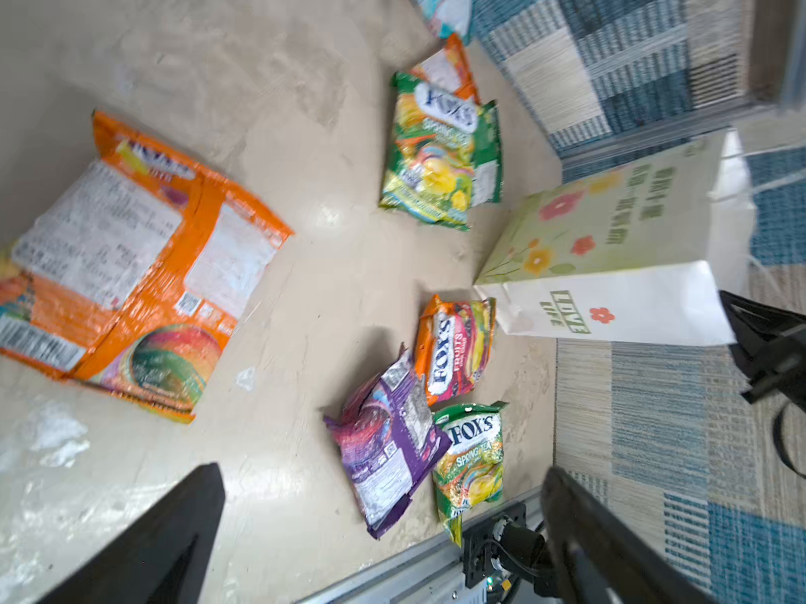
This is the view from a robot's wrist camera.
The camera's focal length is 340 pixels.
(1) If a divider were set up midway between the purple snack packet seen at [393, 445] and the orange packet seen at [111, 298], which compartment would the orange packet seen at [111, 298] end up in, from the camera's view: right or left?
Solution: left
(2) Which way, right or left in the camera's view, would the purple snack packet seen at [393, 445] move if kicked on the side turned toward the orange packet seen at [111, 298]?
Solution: right
